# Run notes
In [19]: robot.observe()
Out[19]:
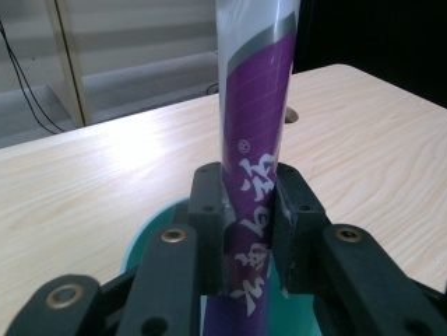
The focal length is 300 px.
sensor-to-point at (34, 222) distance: 0.242 meters
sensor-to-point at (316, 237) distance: 0.074 meters
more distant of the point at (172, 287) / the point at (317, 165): the point at (317, 165)
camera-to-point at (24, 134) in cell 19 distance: 1.254 meters
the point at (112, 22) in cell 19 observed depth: 1.199 meters
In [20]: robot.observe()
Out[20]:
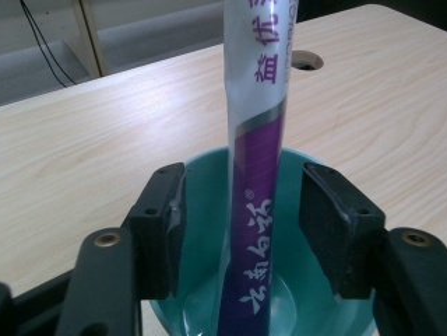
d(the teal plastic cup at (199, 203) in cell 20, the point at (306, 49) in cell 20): 0.332 meters
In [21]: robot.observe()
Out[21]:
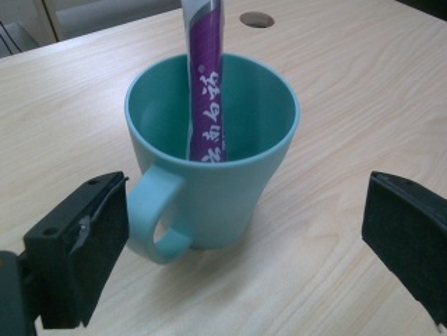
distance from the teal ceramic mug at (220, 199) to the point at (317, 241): 0.108 meters
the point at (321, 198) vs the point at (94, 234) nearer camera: the point at (94, 234)
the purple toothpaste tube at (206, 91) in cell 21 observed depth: 0.149 meters
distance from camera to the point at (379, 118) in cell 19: 0.428 meters
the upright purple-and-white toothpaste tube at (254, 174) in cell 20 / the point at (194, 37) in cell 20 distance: 1.725 meters
